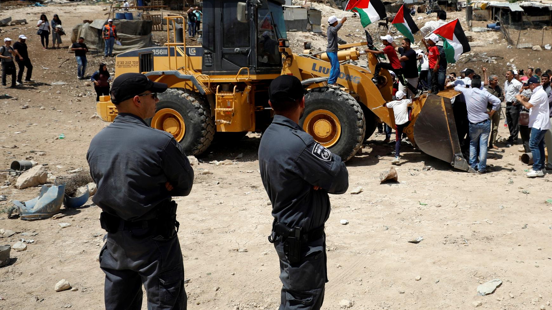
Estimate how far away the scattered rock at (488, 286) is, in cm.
392.8
